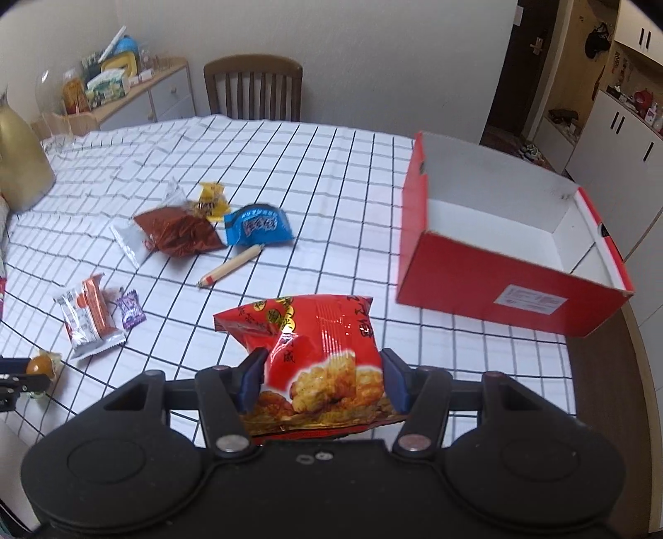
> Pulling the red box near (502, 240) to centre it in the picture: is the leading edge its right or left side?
Left
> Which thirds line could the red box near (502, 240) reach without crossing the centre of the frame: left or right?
Right
